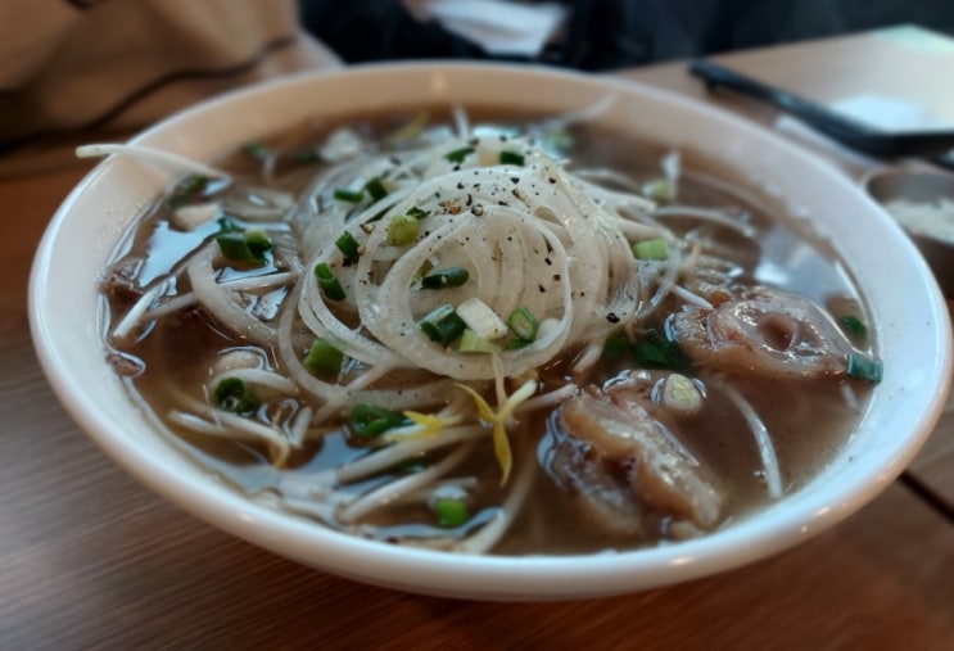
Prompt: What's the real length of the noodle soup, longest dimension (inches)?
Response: 7.0 inches

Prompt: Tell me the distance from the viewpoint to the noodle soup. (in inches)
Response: 10.4 inches

